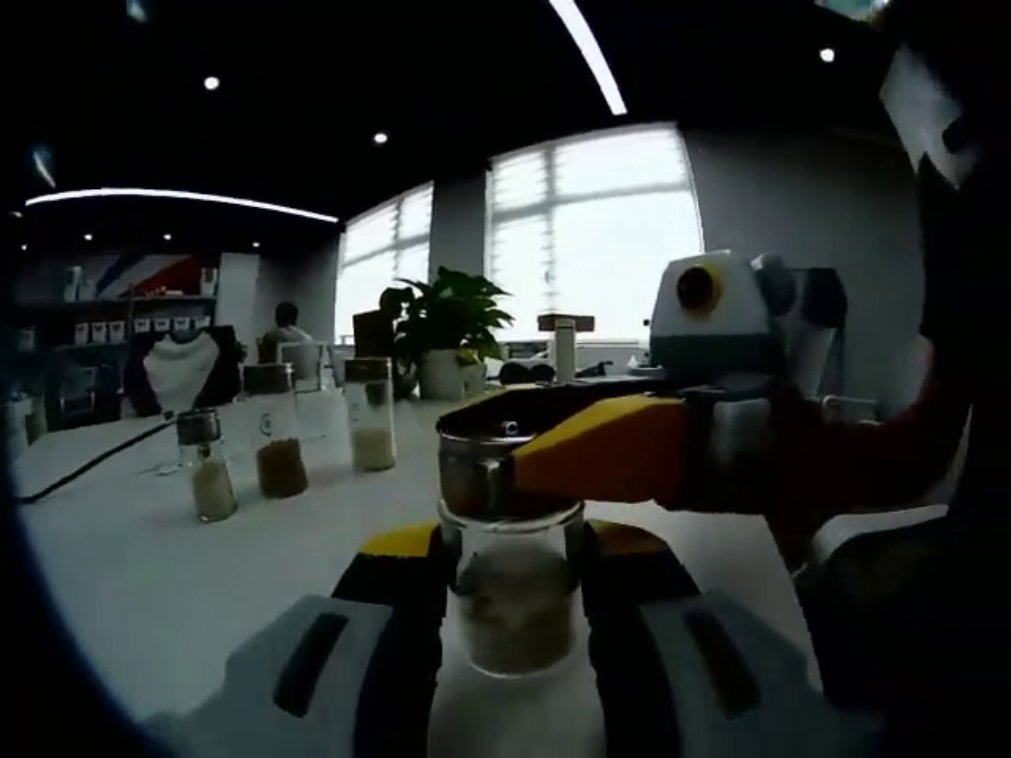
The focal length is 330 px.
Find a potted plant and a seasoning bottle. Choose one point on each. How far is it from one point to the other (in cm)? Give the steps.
Potted plant: pixel (447, 316), depth ≈ 85.7 cm
Seasoning bottle: pixel (367, 375), depth ≈ 32.2 cm
Offset in the image plane ≈ 16.2 cm
Depth offset = 85.7 − 32.2 = 53.5 cm
Distance = √(offset in the image plane² + depth offset²) = √(16.2² + 53.5²) = 55.9 cm
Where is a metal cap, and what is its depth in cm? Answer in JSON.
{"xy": [264, 378], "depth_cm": 23.1}
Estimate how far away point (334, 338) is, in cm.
375.6
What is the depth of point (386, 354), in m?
0.851
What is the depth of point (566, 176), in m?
2.302
